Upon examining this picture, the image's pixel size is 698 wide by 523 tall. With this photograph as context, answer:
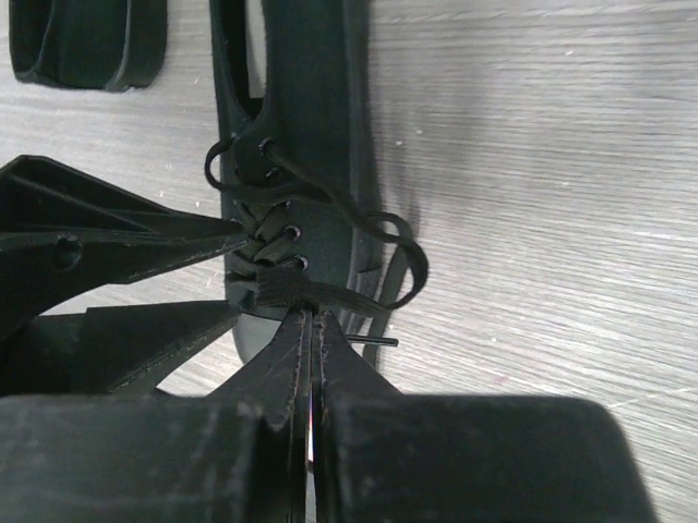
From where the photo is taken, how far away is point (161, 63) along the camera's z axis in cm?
29.1

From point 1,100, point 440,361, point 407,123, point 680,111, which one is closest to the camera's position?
point 680,111

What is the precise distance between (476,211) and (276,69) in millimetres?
114

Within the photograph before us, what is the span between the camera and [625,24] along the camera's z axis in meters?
0.184

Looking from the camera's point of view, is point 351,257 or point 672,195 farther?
point 351,257

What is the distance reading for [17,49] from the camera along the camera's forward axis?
0.248 metres

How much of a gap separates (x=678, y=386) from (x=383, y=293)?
0.141m

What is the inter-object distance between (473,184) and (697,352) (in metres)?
0.118

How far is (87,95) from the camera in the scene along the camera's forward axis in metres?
0.334

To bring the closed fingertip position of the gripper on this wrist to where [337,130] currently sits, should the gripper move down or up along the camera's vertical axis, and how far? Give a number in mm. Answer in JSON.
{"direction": "up", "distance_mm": 77}

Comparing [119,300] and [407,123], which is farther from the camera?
[119,300]

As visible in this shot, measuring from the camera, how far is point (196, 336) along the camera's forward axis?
0.172 metres

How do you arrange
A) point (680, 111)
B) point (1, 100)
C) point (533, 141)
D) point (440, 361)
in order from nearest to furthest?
point (680, 111)
point (533, 141)
point (440, 361)
point (1, 100)

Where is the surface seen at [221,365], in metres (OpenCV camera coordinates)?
(-0.096, 0.079, 0.351)

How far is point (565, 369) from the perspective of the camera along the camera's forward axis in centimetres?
23.5

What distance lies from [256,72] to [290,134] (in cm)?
3.1

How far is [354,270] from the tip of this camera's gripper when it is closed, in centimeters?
9.5

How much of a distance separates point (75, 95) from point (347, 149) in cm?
24.8

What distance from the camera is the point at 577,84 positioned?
0.648 feet

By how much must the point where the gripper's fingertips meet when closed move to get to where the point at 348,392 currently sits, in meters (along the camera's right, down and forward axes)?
(0.012, 0.005, -0.069)

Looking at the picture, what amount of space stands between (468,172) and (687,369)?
0.128m

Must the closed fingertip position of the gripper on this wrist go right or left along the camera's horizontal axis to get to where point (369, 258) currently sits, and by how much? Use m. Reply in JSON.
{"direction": "right", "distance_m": 0.022}

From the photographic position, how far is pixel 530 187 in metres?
0.217

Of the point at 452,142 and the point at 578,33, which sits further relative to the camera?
the point at 452,142

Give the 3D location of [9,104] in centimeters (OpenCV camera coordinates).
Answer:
(-28.9, -13.4, 38.2)

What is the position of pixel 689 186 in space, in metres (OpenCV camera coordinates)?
(0.133, -0.029, 0.191)

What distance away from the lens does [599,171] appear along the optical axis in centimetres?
20.3
